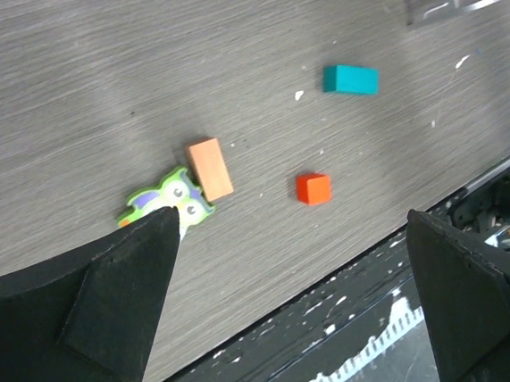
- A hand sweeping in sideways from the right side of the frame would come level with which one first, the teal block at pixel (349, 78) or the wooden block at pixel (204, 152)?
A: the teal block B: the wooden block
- A
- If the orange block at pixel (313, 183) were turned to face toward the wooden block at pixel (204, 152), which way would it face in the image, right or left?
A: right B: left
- B
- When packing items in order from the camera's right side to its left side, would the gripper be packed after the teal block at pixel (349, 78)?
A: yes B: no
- A
